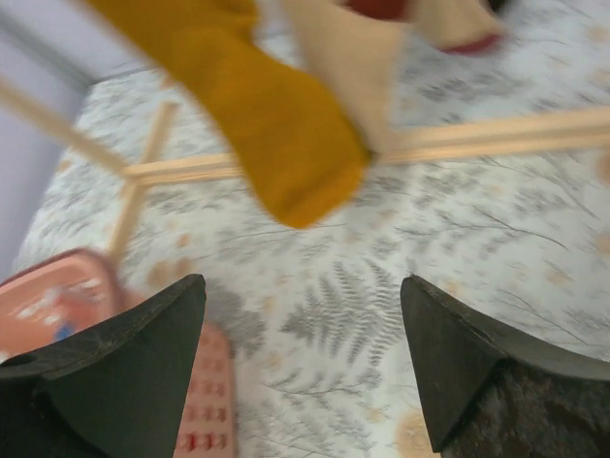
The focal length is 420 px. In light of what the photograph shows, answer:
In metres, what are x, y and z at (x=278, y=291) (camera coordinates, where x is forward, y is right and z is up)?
(0.435, -0.027, -0.065)

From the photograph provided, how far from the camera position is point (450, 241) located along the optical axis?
36.9cm

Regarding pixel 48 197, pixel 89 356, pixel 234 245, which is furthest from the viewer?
pixel 48 197

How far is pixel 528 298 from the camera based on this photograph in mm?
321

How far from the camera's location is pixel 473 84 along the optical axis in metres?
0.418

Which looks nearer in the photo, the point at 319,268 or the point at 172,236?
the point at 319,268

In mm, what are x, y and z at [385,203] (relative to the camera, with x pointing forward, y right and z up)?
(415, 79, 25)

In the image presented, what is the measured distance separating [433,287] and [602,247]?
0.259m

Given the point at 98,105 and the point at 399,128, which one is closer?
the point at 399,128

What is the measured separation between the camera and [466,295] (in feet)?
1.130

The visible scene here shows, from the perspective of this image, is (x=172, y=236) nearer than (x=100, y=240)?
Yes

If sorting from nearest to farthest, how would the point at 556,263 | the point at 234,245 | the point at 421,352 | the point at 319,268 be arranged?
the point at 421,352
the point at 556,263
the point at 319,268
the point at 234,245

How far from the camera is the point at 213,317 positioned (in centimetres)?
46.3

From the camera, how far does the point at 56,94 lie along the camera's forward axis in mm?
827

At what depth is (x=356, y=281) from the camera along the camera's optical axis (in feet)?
1.303

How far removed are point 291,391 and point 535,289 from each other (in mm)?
227

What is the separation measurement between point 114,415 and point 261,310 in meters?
0.358

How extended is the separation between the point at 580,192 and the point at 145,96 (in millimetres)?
660

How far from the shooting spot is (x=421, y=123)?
42.9cm

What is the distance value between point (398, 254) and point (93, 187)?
53.7 cm

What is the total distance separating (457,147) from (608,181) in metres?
0.122

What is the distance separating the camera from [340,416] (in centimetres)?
35.6

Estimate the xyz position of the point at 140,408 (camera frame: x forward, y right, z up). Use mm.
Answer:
(93, -37, -40)
